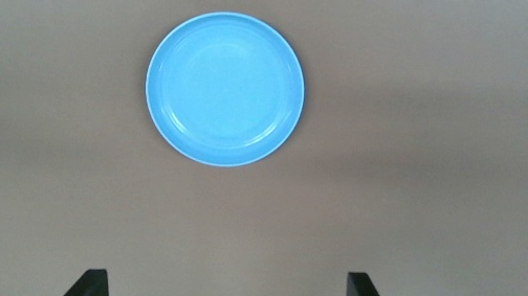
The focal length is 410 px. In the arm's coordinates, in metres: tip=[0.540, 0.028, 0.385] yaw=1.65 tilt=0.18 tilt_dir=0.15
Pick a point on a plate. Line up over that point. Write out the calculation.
Plate: at (224, 77)
Where the gripper would land: (242, 92)
Offset right in the picture ≈ -0.023 m
Offset up in the picture ≈ 0.019 m
Picture right, in the arm's axes = (cos(yaw), sin(yaw)) = (cos(1.65), sin(1.65)) = (-0.079, 0.997)
Picture up, in the arm's axes = (-sin(yaw), cos(yaw)) = (-0.997, -0.079)
Move = offset right * picture right + offset up * picture up = -0.023 * (-0.079, 0.997) + 0.019 * (-0.997, -0.079) = (-0.017, -0.024) m
New position = tip + move = (0.540, 0.028) + (-0.017, -0.024) = (0.523, 0.004) m
Length of the move = sqrt((-0.017)^2 + (-0.024)^2) = 0.029 m
Lined up already (within 0.02 m)? 0.029 >= 0.02, so no
